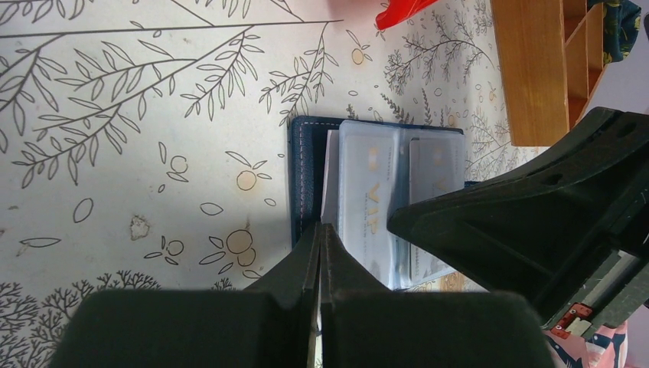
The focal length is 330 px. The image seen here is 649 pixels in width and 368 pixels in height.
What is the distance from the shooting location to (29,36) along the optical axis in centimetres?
8.4

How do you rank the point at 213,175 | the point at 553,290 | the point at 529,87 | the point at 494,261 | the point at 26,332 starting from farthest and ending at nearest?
the point at 529,87
the point at 494,261
the point at 553,290
the point at 213,175
the point at 26,332

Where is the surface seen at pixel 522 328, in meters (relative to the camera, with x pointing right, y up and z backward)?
(0.019, -0.013, -0.031)

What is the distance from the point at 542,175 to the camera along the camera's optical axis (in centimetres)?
15.4

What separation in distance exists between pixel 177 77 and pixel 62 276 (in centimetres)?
6.9

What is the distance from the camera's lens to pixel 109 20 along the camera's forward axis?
0.312 feet

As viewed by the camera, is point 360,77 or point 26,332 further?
point 360,77

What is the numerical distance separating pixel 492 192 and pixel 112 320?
167 millimetres

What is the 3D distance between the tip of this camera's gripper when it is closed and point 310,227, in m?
0.013

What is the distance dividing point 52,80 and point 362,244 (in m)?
0.131

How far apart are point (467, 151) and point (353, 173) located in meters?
0.150

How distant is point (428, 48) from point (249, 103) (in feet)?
0.462

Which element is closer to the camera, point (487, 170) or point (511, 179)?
point (511, 179)

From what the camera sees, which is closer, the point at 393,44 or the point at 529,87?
the point at 393,44

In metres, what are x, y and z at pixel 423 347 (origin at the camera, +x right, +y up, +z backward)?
(0.009, -0.015, -0.030)

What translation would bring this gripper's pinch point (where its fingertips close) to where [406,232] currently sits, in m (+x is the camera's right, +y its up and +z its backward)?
(0.046, -0.006, -0.031)

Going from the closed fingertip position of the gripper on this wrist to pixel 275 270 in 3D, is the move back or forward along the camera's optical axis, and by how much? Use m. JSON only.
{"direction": "back", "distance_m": 0.059}

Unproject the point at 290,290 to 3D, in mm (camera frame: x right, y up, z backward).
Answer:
(-8, -24, -76)

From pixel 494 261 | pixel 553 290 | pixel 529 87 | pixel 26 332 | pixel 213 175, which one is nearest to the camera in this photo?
pixel 26 332

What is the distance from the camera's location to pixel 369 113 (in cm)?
17.7

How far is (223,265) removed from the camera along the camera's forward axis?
126 millimetres

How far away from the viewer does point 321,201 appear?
15.0 cm

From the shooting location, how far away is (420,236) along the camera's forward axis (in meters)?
0.179

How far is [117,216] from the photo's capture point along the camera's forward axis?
0.100 metres

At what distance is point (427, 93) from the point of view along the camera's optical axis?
216mm

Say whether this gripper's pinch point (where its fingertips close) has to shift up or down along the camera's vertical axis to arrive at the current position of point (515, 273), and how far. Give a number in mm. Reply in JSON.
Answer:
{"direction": "down", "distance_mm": 25}
